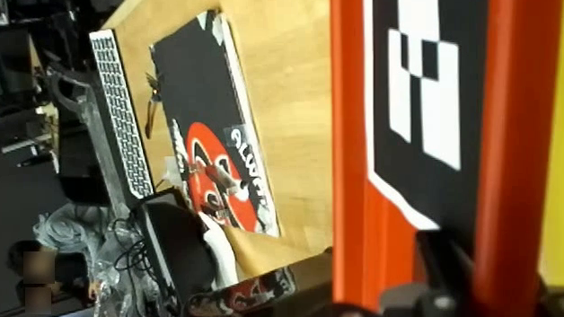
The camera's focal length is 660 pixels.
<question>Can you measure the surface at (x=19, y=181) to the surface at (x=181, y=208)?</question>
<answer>4332mm</answer>
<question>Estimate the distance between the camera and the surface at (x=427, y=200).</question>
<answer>161mm</answer>
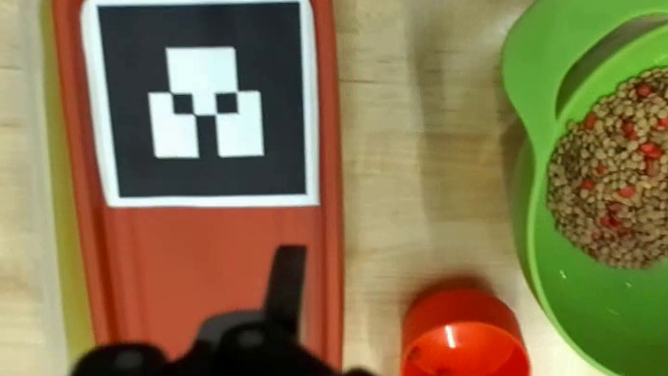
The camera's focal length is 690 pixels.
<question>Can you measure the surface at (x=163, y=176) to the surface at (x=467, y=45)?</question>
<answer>176mm</answer>
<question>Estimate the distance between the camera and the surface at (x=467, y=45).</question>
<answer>374mm</answer>
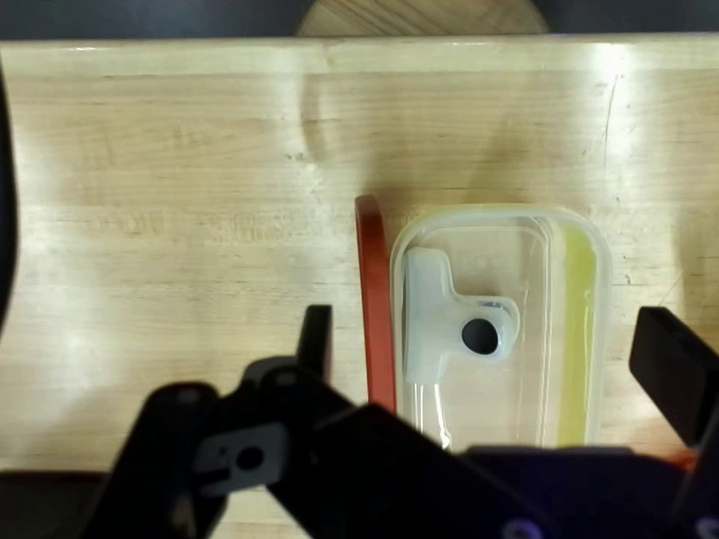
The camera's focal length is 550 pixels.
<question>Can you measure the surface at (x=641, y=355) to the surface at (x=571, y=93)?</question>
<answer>211mm</answer>
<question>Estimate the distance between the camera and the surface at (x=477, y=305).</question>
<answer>327mm</answer>
